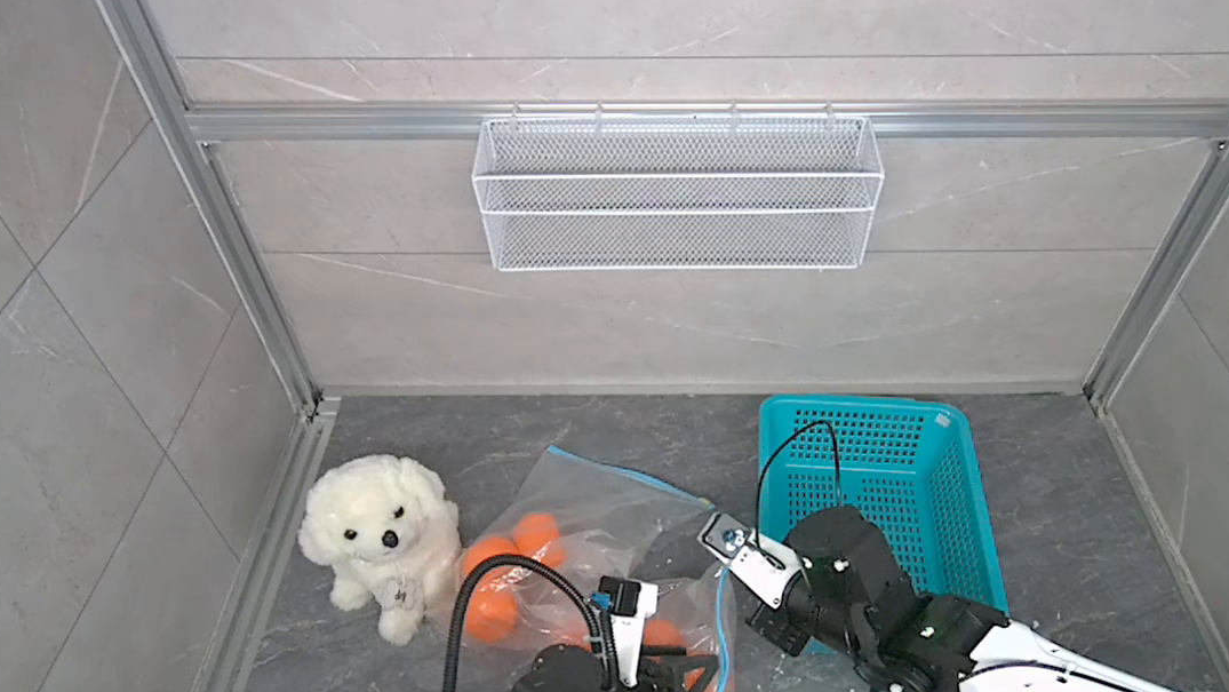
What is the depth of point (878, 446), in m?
1.111
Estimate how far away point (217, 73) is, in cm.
90.9
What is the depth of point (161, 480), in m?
0.927
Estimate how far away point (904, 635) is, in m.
0.608
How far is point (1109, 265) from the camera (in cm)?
110.6
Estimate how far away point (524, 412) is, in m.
1.213
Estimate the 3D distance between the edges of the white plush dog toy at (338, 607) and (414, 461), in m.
0.231
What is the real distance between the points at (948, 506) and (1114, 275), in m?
0.401
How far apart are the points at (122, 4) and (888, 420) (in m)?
0.957
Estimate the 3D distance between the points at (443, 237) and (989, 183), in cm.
67.9
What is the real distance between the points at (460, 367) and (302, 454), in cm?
25.8
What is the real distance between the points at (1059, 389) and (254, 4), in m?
1.156
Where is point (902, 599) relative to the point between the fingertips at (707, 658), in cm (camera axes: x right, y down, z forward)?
13.8, -8.7, -18.1
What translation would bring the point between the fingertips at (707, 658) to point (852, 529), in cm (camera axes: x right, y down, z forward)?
9.8, -14.2, -19.1
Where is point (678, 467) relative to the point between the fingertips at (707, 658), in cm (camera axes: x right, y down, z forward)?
-2.1, -18.5, 32.5
